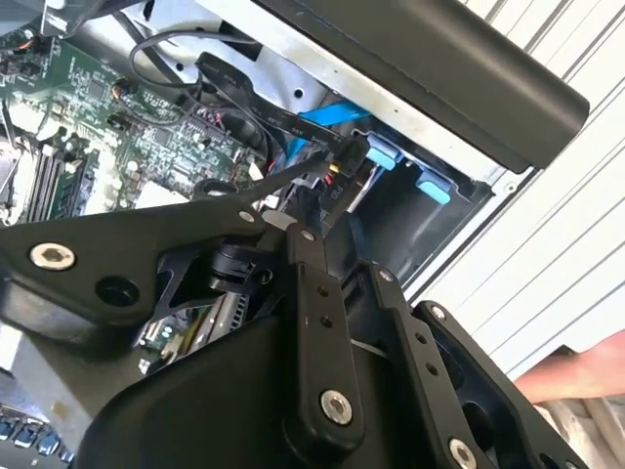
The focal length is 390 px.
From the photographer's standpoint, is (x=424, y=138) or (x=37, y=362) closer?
(x=37, y=362)

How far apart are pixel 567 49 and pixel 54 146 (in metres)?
0.411

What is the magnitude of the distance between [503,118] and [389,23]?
5.8 centimetres

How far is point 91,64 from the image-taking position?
0.971 ft

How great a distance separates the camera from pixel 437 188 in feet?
0.578

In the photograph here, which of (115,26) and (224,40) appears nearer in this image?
(224,40)

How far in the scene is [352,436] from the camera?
0.062 metres

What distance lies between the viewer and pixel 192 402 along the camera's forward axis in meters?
0.062

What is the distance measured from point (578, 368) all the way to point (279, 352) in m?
0.681

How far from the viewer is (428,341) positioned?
95 millimetres

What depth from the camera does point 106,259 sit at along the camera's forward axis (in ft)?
0.242

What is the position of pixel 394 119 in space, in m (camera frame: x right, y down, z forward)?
(0.033, -0.045, 0.155)

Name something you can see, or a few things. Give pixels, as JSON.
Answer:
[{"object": "blue flat cable", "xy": [327, 117]}]

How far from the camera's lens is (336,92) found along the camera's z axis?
0.154 meters

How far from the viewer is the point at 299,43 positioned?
14.4 centimetres

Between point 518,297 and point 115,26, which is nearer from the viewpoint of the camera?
point 115,26

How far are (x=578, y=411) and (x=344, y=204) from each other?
2.403ft

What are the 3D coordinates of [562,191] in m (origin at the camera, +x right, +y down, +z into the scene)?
(0.219, -0.036, 0.335)
